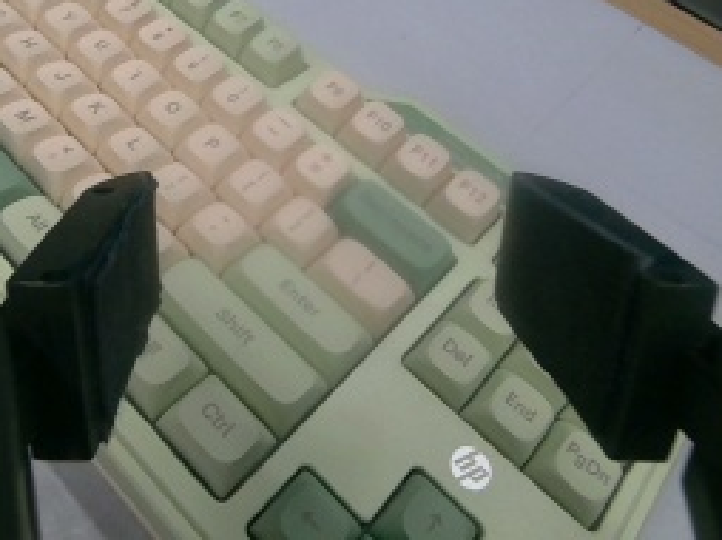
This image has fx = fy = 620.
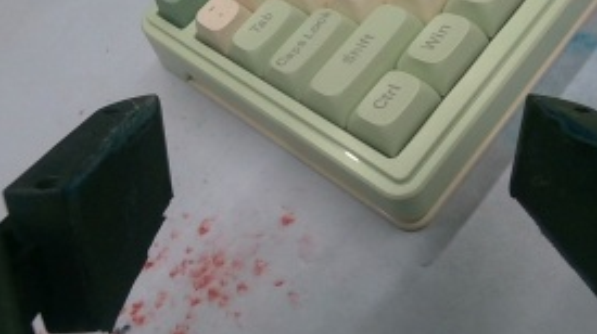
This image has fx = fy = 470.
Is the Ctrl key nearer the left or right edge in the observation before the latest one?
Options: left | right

left

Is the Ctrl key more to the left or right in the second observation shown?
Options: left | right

right

